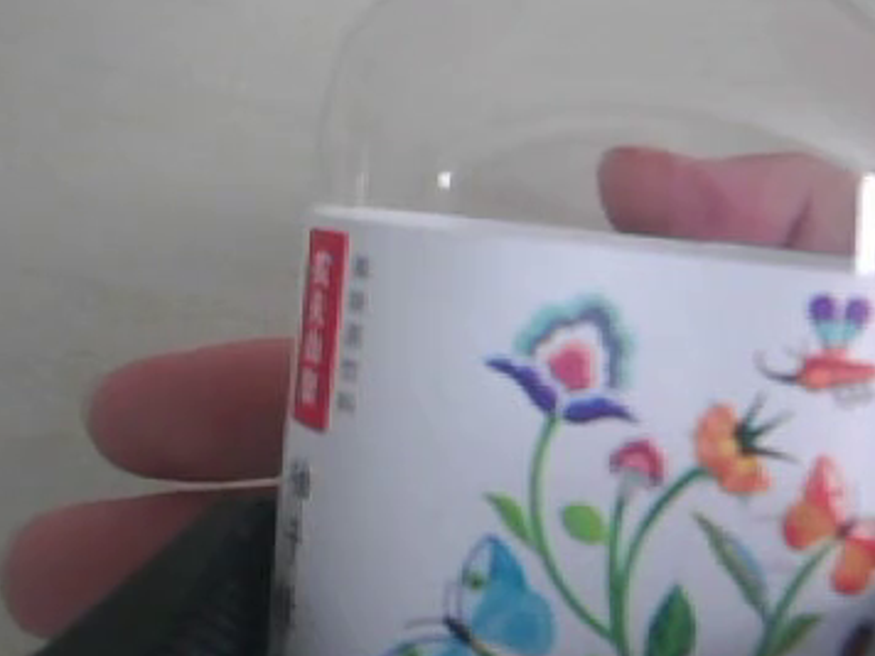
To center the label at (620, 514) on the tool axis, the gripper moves 0cm right and 3cm up.
